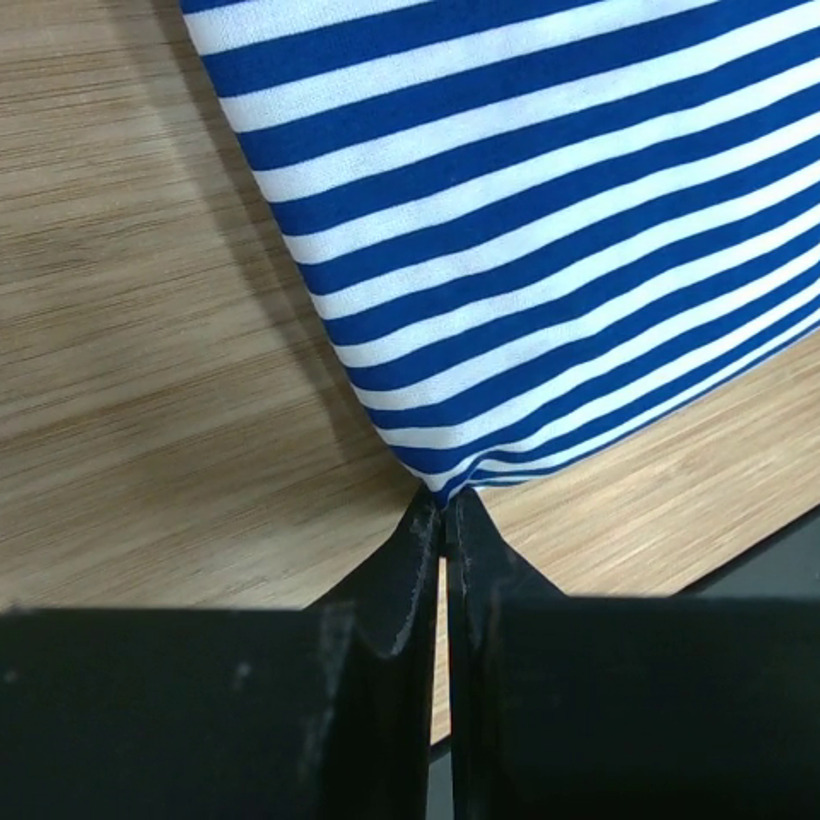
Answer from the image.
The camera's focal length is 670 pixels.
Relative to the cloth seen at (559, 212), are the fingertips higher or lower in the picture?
Lower

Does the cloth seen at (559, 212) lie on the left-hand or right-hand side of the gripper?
right

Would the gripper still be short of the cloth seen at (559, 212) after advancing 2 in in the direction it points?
No

